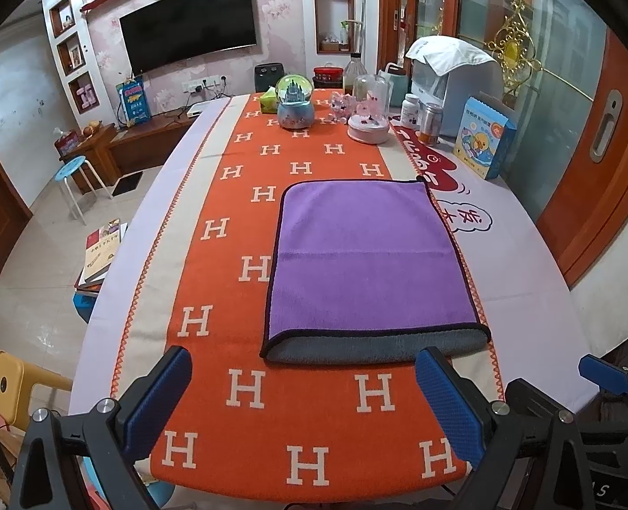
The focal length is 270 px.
How far does pixel (144, 244) sit from pixel (95, 268)?
Options: 2.319 metres | 1.285 metres | 0.712 metres | 0.395 metres
Answer: 0.395 metres
Is the separation between pixel (369, 192) and the camera under 0.31 metres?
Options: Yes | No
Answer: No
Pixel (144, 244) is how far from the camera?
Options: 0.853 metres | 0.431 metres
Answer: 0.431 metres
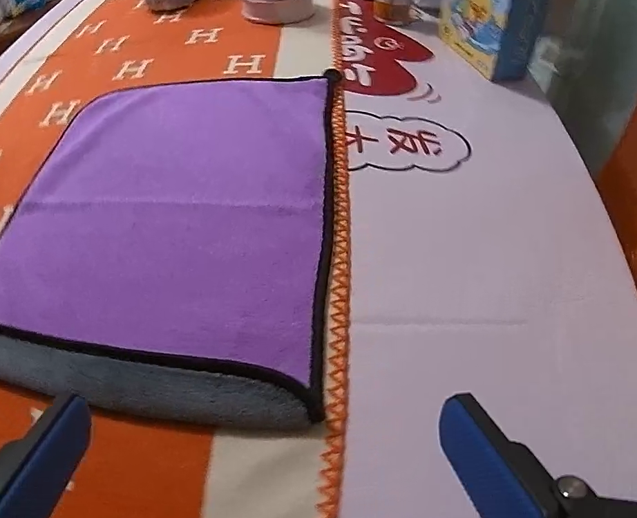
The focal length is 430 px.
How far does pixel (264, 31) sit from pixel (424, 222)?
Options: 0.586 metres | 0.924 metres | 0.372 metres
Answer: 0.372 metres
Is the separation between pixel (533, 325) and the camera under 0.2 metres?
Options: Yes | No
Answer: No
Pixel (22, 191) is how far from the camera?
Options: 0.183 metres | 0.342 metres
Answer: 0.342 metres
